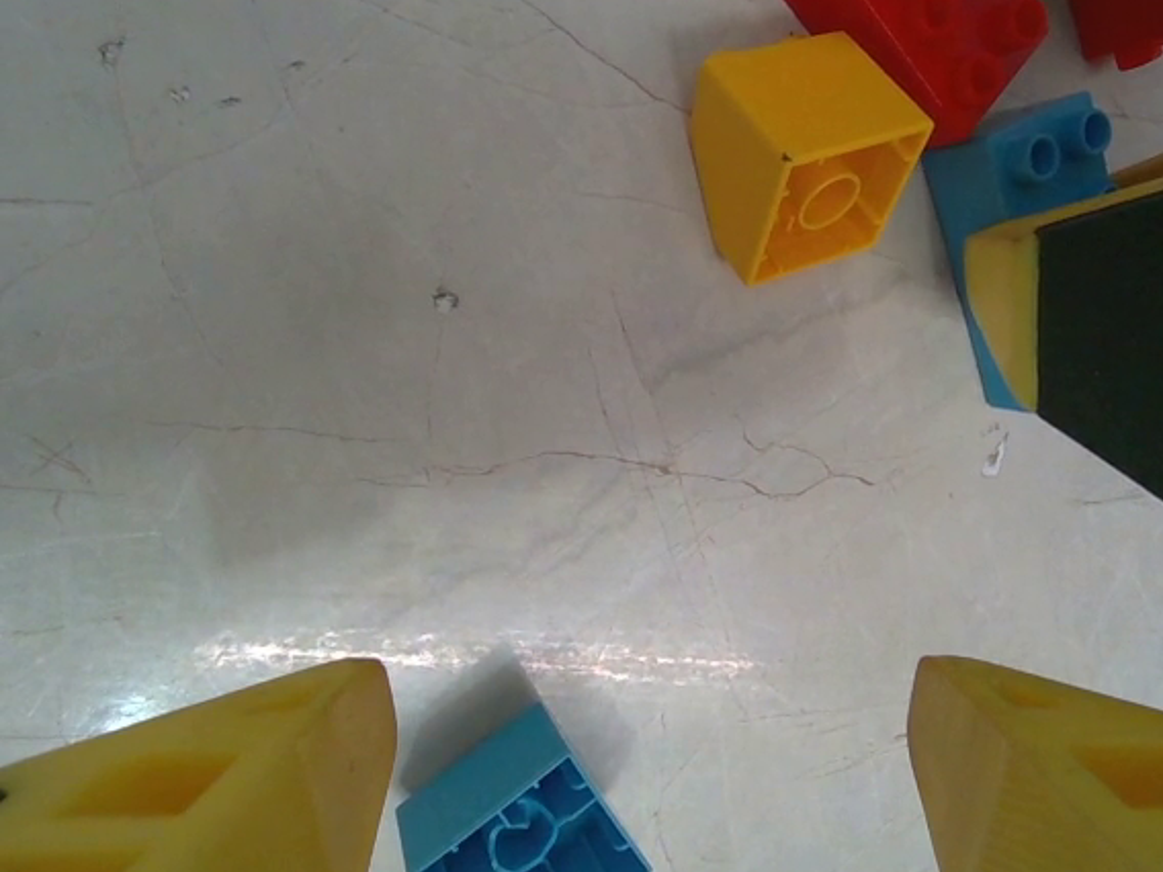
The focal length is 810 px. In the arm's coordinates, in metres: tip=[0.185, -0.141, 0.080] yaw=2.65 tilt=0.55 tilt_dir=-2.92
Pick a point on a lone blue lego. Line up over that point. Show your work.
Lone blue lego: pixel (525, 817)
Where the gripper would land: (502, 554)
Error right in the picture ≈ -0.001 m
Error up in the picture ≈ -0.045 m
Picture right, in the arm's axes = (cos(yaw), sin(yaw)) = (cos(2.65), sin(2.65)) = (-0.882, 0.472)
Picture up, in the arm's axes = (-sin(yaw), cos(yaw)) = (-0.472, -0.882)
Move = error right * picture right + error up * picture up = -0.001 * (-0.882, 0.472) + (-0.045) * (-0.472, -0.882) = (0.022, 0.039) m
New position = tip + move = (0.185, -0.141) + (0.022, 0.039) = (0.207, -0.102) m
Distance to move = sqrt(0.022^2 + 0.039^2) = 0.045 m
Lined up to begin with (within 0.02 m)? 0.045 >= 0.02, so no
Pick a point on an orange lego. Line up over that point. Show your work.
Orange lego: pixel (803, 156)
Where the gripper would land: (502, 554)
Error right in the picture ≈ 0.042 m
Error up in the picture ≈ 0.069 m
Picture right, in the arm's axes = (cos(yaw), sin(yaw)) = (cos(2.65), sin(2.65)) = (-0.882, 0.472)
Picture up, in the arm's axes = (-sin(yaw), cos(yaw)) = (-0.472, -0.882)
Move = error right * picture right + error up * picture up = 0.042 * (-0.882, 0.472) + 0.069 * (-0.472, -0.882) = (-0.070, -0.041) m
New position = tip + move = (0.185, -0.141) + (-0.070, -0.041) = (0.115, -0.182) m
Distance to move = sqrt((-0.070)^2 + (-0.041)^2) = 0.081 m
Lined up to begin with (within 0.02 m)? 0.081 >= 0.02, so no
